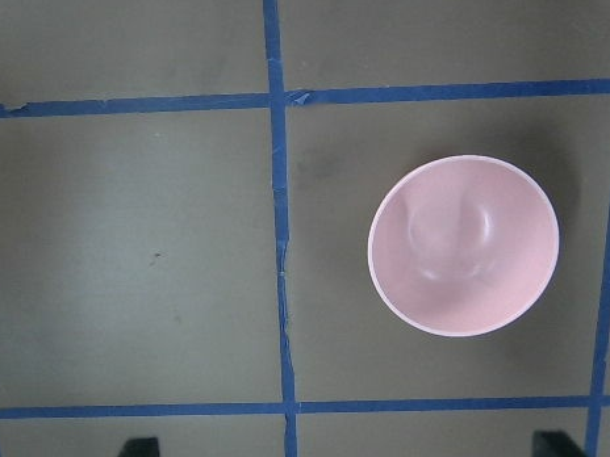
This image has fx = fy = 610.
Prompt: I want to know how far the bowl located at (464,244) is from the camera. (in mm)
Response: Roughly 439 mm.

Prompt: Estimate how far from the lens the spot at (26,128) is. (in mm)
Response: Roughly 427 mm.

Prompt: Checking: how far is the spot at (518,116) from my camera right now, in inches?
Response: Roughly 16.6 in.

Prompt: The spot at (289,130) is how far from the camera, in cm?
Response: Roughly 42.6 cm.

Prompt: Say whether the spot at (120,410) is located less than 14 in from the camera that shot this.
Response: No.

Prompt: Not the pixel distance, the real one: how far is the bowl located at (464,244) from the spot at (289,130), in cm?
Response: Roughly 14.9 cm.

